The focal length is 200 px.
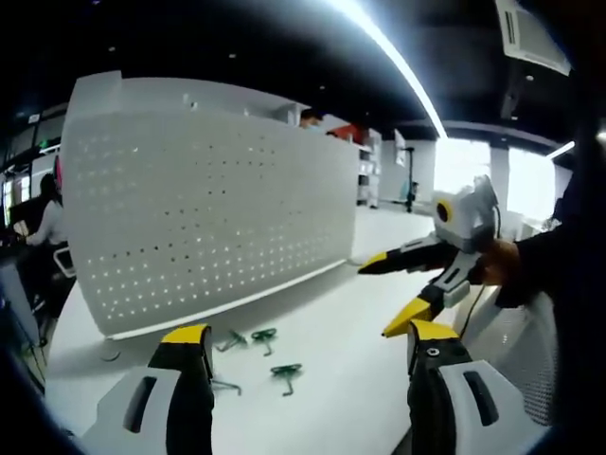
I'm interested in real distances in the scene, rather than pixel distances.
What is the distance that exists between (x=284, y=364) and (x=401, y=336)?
20.5cm

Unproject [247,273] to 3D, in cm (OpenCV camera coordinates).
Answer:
(-12.0, 8.4, 38.9)

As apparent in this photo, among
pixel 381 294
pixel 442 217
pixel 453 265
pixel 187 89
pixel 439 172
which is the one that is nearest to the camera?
pixel 453 265

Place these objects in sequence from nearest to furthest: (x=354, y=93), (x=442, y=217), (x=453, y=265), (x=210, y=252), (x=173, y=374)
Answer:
(x=173, y=374)
(x=453, y=265)
(x=442, y=217)
(x=210, y=252)
(x=354, y=93)

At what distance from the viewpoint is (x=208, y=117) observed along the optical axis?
26.5cm

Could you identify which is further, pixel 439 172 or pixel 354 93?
pixel 439 172

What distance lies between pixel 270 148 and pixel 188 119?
0.559ft

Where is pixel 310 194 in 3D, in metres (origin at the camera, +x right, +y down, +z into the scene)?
(0.008, -0.087, 0.469)

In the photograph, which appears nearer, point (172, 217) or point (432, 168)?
point (172, 217)

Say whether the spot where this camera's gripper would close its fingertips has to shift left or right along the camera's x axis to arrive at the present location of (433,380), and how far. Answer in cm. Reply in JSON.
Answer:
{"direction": "right", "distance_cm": 5.0}

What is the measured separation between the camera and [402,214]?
1.691m

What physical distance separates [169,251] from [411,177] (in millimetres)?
2330

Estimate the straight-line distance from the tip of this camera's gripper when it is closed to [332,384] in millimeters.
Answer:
180

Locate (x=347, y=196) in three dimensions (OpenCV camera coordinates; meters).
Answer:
(0.118, -0.103, 0.579)

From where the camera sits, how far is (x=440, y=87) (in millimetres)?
2138

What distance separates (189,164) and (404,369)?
455 millimetres

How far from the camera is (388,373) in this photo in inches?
8.64

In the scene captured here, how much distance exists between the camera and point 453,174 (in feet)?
12.734

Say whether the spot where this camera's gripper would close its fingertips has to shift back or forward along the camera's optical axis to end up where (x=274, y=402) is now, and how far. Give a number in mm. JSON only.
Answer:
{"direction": "forward", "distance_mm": 55}

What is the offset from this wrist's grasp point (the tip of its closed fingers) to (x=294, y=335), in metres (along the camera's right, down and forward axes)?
(-0.018, 0.125, 0.187)

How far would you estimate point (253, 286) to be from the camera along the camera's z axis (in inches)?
16.00

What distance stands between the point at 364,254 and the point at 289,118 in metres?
2.522

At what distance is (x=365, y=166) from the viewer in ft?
14.215

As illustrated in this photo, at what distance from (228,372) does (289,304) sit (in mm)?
202

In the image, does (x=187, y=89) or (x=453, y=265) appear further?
(x=187, y=89)

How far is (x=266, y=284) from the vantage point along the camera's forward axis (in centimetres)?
43.1

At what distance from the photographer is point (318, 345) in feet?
0.944
